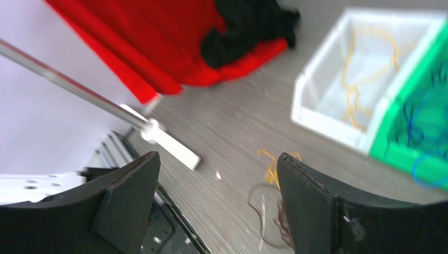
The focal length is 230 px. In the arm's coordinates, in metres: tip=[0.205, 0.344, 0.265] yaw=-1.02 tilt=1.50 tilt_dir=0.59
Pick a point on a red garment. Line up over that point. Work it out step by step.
Red garment: pixel (143, 34)
Where the gripper would land: (304, 227)
Gap right in the image ≈ -0.161 m
Gap up in the image ≈ 0.292 m
Image right, in the arm's axes = (cos(yaw), sin(yaw)) = (cos(-1.02), sin(-1.02)) = (0.523, -0.852)
Image up, in the arm's axes = (-sin(yaw), cos(yaw)) = (0.852, 0.523)
Move = gap right × image right + gap up × image up = -0.161 × (0.523, -0.852) + 0.292 × (0.852, 0.523) = (0.165, 0.290) m
Target = tip + move = (0.205, 0.344) + (0.165, 0.290) = (0.370, 0.634) m
Length of the move = √(0.165² + 0.290²) = 0.334 m
Lined up to begin with (within 0.02 m)? 0.334 ≥ 0.02, so no
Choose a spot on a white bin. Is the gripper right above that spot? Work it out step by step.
White bin: pixel (414, 26)
Where the gripper would land: (304, 227)
Gap right in the image ≈ 0.202 m
Gap up in the image ≈ 0.203 m
Image right, in the arm's axes = (cos(yaw), sin(yaw)) = (cos(-1.02), sin(-1.02)) = (0.523, -0.852)
Image up, in the arm's axes = (-sin(yaw), cos(yaw)) = (0.852, 0.523)
Move = gap right × image right + gap up × image up = 0.202 × (0.523, -0.852) + 0.203 × (0.852, 0.523) = (0.279, -0.066) m
Target = tip + move = (0.205, 0.344) + (0.279, -0.066) = (0.484, 0.278) m
Length of the move = √(0.279² + (-0.066)²) = 0.287 m
Lined up (within 0.02 m)? 0.287 ≥ 0.02, so no
